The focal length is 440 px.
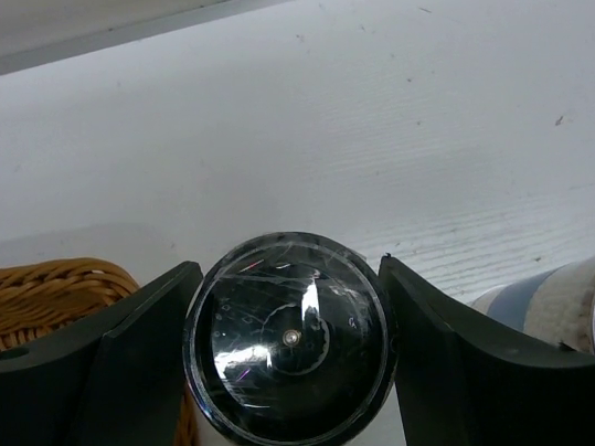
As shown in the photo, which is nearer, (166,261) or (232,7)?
(166,261)

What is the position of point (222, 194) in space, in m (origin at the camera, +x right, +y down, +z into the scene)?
(-0.048, -0.018, 0.279)

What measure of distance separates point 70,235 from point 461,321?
267 millimetres

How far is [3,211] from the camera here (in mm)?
294

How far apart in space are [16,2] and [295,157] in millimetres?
233

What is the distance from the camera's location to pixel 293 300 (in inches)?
4.50

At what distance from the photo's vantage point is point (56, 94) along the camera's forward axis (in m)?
0.315

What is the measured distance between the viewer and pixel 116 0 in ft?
1.051

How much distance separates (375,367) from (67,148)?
27.7 centimetres

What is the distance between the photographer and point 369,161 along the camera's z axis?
274 millimetres

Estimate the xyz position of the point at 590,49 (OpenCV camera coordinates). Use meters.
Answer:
(0.193, -0.115, 0.277)

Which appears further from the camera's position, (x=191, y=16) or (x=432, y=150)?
(x=191, y=16)

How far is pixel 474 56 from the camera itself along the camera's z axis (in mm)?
285

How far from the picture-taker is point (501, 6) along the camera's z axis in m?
0.293

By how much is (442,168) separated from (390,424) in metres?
0.151

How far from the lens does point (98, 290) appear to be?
20.6 cm

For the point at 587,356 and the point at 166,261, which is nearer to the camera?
the point at 587,356

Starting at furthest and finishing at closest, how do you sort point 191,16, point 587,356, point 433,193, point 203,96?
1. point 191,16
2. point 203,96
3. point 433,193
4. point 587,356

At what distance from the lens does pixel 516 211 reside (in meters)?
0.255

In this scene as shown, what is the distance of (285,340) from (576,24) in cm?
30.4

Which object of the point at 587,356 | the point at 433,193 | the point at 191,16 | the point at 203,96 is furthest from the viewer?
the point at 191,16

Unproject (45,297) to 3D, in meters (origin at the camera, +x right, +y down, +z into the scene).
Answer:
(-0.128, 0.038, 0.222)

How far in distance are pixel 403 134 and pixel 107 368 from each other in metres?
0.238
